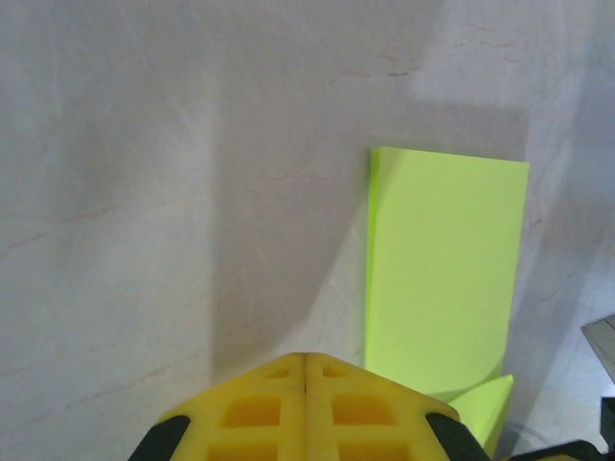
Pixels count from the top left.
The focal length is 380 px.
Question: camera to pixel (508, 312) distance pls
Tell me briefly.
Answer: Somewhere near 17.8 cm.

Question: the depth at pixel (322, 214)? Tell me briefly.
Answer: About 10.0 cm.

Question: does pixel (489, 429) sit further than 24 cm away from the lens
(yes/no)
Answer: No

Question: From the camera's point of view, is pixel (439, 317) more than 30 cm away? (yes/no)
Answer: No

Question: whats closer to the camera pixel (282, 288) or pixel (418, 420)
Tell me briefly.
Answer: Pixel (418, 420) is in front.

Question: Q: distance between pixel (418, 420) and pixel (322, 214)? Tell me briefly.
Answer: I'd say 5.4 cm.

